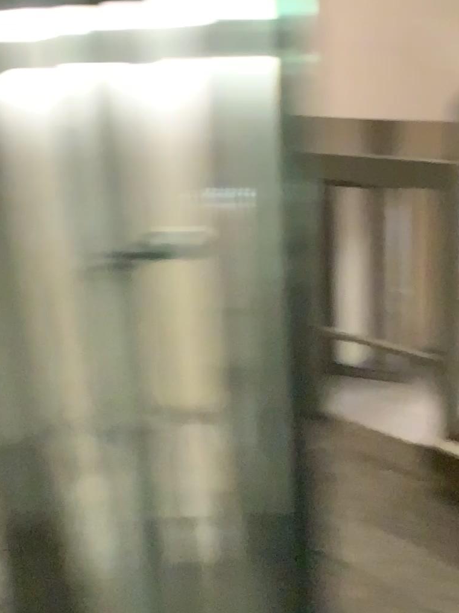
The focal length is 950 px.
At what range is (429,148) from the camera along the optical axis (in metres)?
2.82

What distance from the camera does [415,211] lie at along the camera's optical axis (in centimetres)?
286

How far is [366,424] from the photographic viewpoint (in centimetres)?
320

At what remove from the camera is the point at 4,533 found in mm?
2715

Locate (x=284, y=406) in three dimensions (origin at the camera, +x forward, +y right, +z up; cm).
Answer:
(301, 17, -32)

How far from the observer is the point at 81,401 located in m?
0.44

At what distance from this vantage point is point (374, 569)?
8.15ft

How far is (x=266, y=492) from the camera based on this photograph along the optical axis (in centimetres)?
282

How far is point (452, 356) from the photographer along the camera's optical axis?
2.77m

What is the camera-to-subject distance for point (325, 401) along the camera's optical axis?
10.9ft
